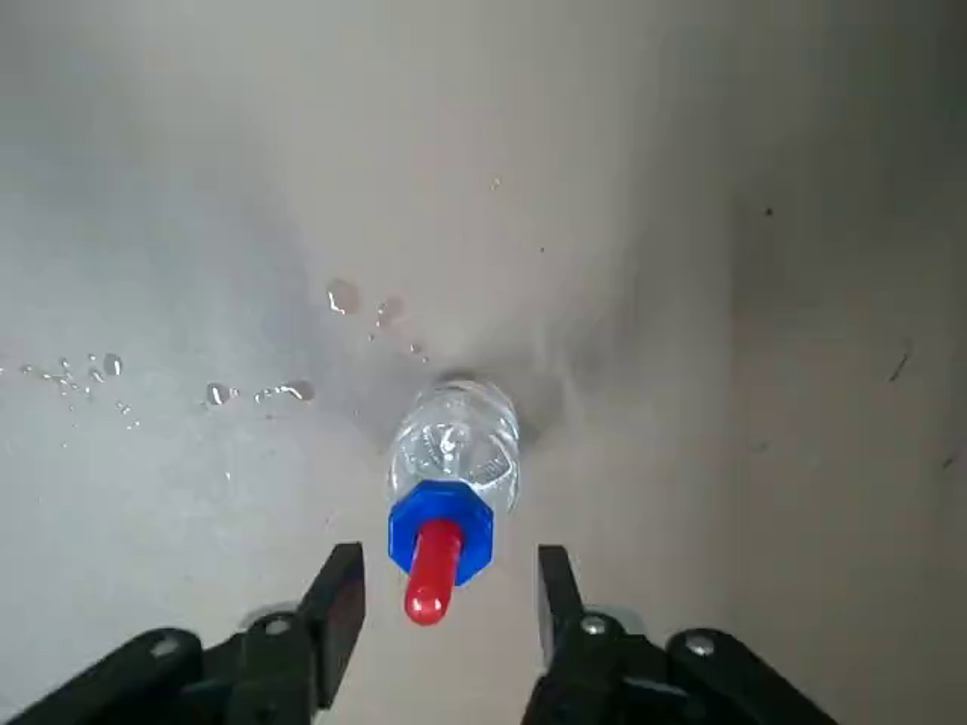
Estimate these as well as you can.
<question>Check whether the width of the red dropper bulb is under 3 cm.</question>
<answer>yep</answer>
